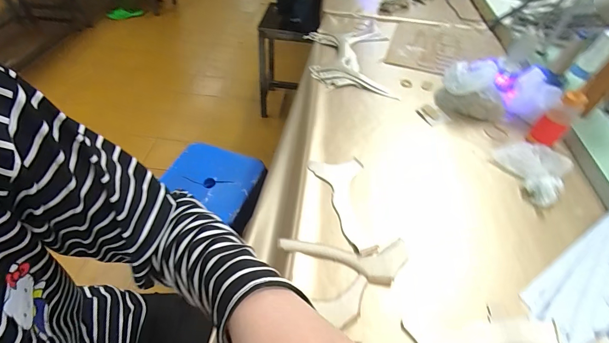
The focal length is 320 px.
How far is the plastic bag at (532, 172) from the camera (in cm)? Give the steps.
Endpoints: (492, 151), (563, 189)
Physical size: about 14.5 cm
Apparent size = sqrt((563 - 492)^2 + (189 - 151)^2) = 81 px
Distance from the camera = focal length * physical size / apparent size = 320 * 14.5 / 81 = 57.3 cm
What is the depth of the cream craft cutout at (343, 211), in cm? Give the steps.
Endpoints: (310, 160), (359, 253)
Physical size: about 17.5 cm
Apparent size = sqrt((359 - 310)^2 + (253 - 160)^2) = 105 px
Distance from the camera = focal length * physical size / apparent size = 320 * 17.5 / 105 = 53.3 cm
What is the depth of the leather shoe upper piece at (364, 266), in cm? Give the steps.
Endpoints: (278, 246), (405, 246)
Physical size: about 18.3 cm
Apparent size = 405 - 278 = 127 px
Distance from the camera = focal length * physical size / apparent size = 320 * 18.3 / 127 = 46.1 cm
